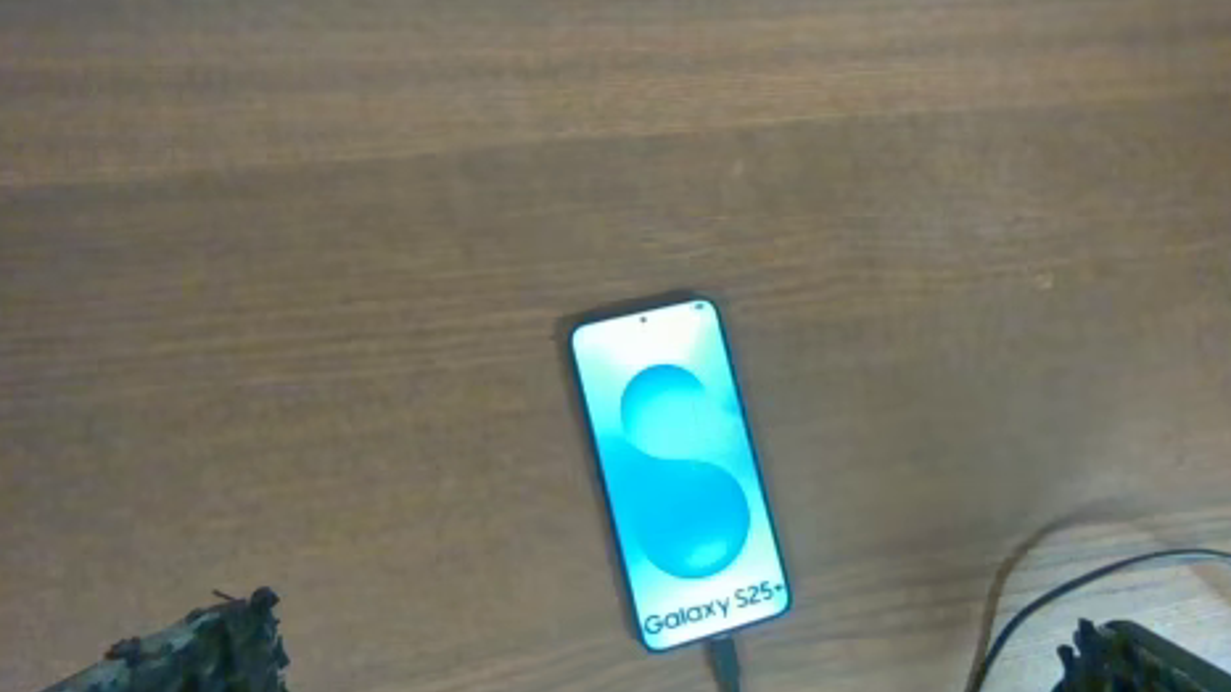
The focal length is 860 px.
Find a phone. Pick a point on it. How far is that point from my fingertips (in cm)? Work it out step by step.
Where the fingertips would meet: pixel (683, 660), depth ≈ 9.5 cm
Phone: pixel (651, 355), depth ≈ 41.3 cm
Ahead = object depth − fingertip depth = 41.3 − 9.5 = 31.8 cm
Right of the fingertips ≈ -1.8 cm
Down from the fingertips ≈ -3.4 cm
Straight-line distance = √(ahead² + right² + down²) = √(31.8² + (-1.8)² + (-3.4)²) = 32.0 cm
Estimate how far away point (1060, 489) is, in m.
0.46
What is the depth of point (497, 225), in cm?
41.6
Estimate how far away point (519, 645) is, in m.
0.39
